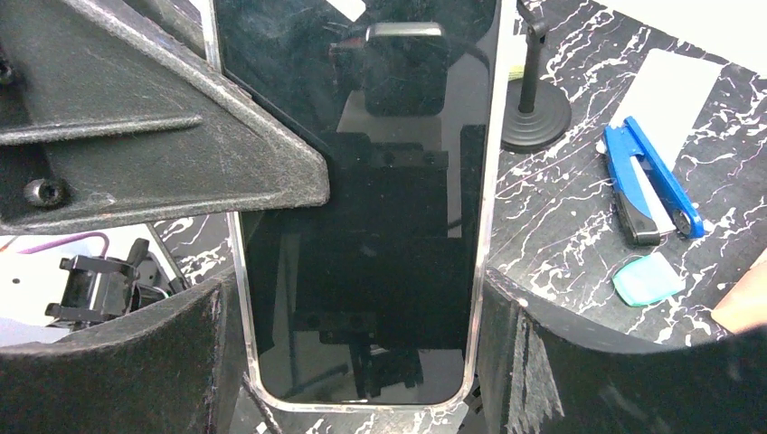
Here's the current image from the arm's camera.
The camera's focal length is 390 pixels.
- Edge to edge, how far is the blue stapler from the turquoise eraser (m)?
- 0.012 m
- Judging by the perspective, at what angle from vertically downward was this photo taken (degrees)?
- 27 deg
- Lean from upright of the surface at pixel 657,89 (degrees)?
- 88 deg
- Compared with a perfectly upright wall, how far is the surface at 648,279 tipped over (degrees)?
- 83 deg
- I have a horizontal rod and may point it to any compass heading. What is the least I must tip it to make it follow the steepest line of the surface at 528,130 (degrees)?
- 5 deg
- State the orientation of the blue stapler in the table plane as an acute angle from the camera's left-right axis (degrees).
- 76 deg
